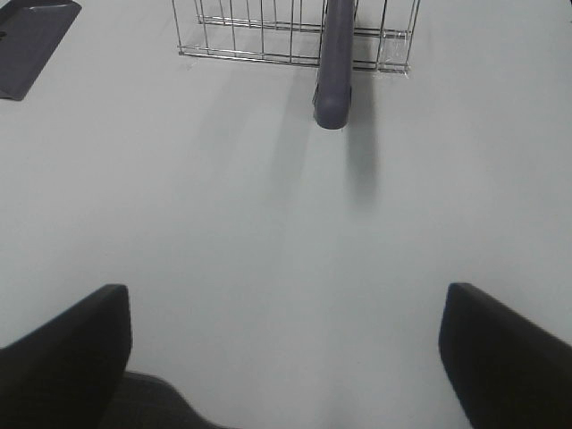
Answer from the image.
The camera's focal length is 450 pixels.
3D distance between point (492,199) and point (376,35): 30.0 cm
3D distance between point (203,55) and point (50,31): 22.2 cm
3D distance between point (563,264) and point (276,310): 24.9 cm
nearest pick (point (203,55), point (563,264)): Point (563,264)
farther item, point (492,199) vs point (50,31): Point (50,31)
